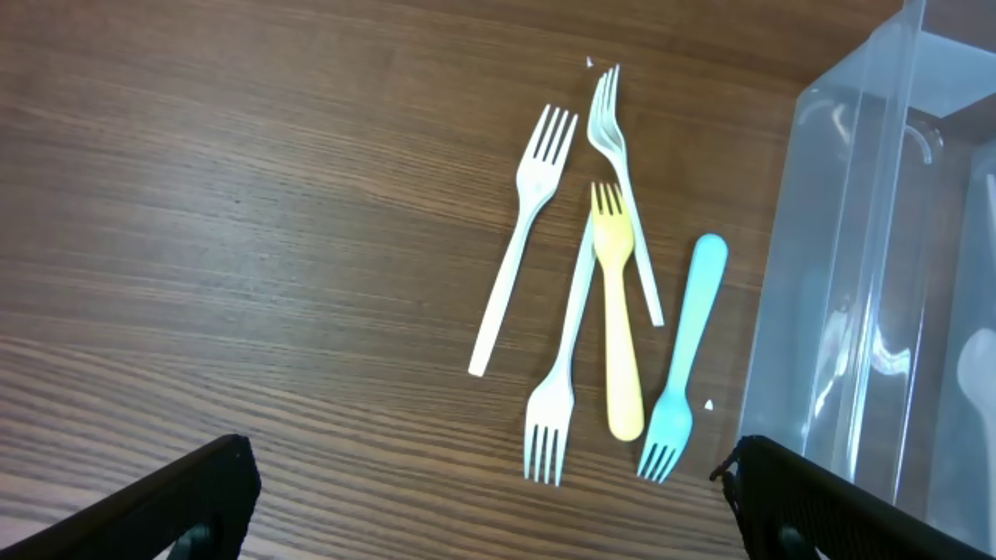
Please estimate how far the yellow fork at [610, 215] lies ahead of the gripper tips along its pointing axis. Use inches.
9.1 inches.

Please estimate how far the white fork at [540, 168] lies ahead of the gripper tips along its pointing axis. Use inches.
9.7 inches.

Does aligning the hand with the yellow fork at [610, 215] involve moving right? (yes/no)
Yes.

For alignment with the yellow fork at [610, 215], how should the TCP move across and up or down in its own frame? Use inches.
2.8 inches to the right, 1.2 inches down.

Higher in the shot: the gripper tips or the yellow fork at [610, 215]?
The yellow fork at [610, 215].

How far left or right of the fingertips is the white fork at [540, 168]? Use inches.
1.1 inches to the right.

